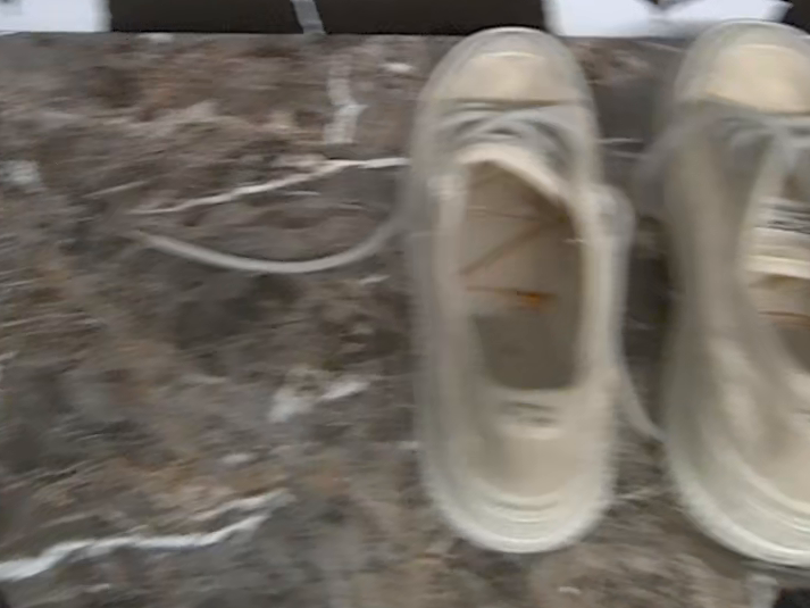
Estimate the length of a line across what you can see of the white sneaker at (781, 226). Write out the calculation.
Actual size ≈ 24.1 cm
Edges: (773, 25), (797, 564)
Size in pixels = √((797 − 773)² + (564 − 25)²) = 540 px
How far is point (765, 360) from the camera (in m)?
0.269
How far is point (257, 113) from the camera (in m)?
0.471
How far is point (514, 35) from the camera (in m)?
0.417
